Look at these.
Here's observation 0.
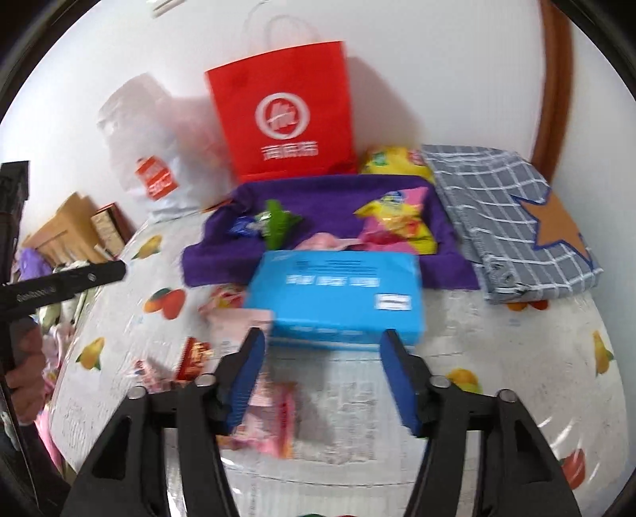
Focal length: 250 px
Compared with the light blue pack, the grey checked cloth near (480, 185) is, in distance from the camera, farther.
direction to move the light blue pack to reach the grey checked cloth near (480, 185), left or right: right
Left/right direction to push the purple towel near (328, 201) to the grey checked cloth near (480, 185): right.
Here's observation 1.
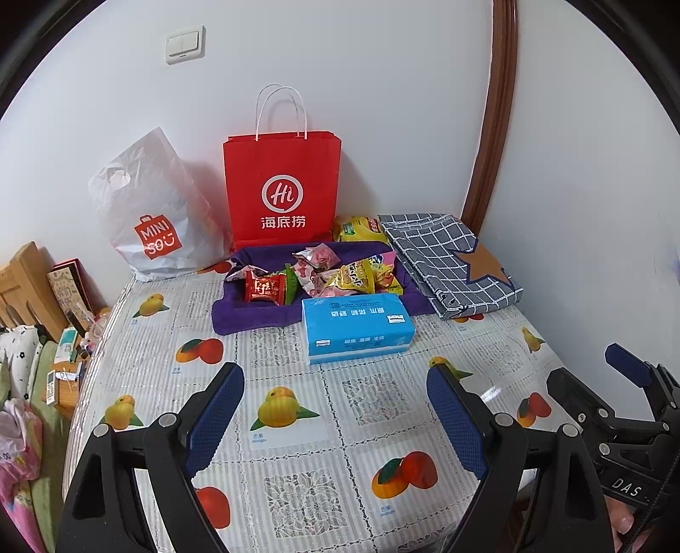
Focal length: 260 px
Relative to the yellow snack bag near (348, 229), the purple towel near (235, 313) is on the left in the image.
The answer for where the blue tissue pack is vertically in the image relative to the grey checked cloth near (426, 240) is down.
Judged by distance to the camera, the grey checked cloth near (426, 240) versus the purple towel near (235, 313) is farther.
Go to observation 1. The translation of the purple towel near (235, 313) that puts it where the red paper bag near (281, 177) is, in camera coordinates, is 2.1 inches to the right, 10.3 inches up and 3.1 inches forward.
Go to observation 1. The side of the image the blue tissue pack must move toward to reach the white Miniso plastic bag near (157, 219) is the left.
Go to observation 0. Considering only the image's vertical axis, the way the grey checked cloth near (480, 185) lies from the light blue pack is up.
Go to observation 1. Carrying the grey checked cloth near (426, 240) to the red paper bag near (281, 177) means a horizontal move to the left in the frame.
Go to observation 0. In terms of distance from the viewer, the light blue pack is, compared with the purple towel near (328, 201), closer.
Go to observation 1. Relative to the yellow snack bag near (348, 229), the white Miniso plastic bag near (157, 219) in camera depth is closer.
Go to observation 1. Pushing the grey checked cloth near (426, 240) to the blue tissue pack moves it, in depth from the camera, closer
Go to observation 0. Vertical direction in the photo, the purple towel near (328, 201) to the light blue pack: down.
